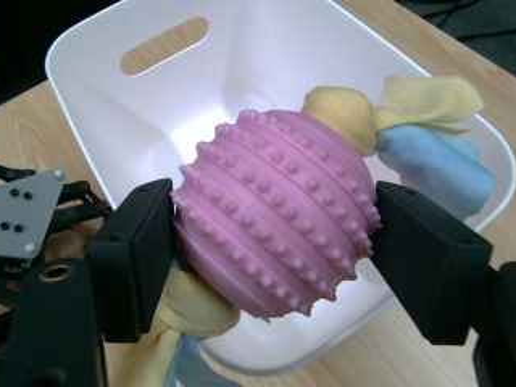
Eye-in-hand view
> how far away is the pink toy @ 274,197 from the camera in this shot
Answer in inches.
3.1 in.
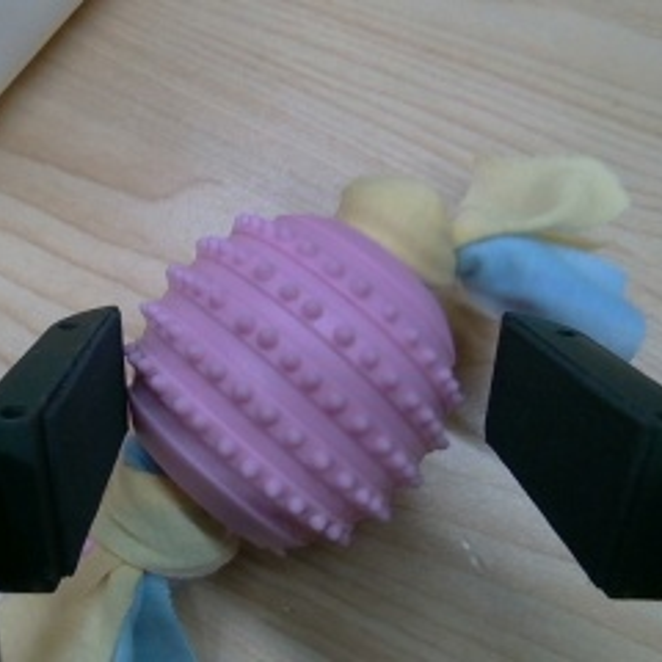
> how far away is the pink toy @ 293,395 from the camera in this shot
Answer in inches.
3.1 in.
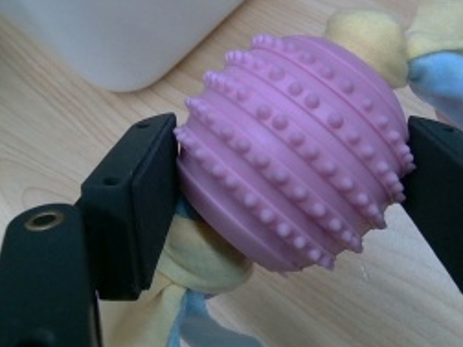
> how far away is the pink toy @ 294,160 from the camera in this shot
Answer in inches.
3.1 in.
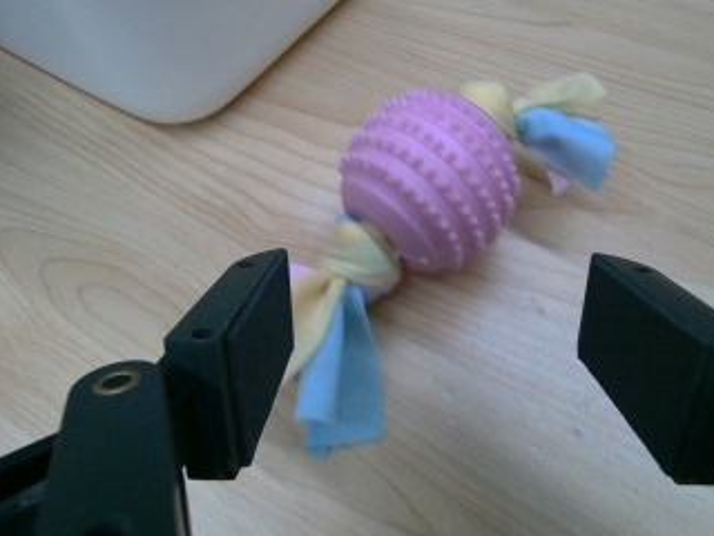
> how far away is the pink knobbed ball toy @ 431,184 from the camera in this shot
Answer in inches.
5.3 in.
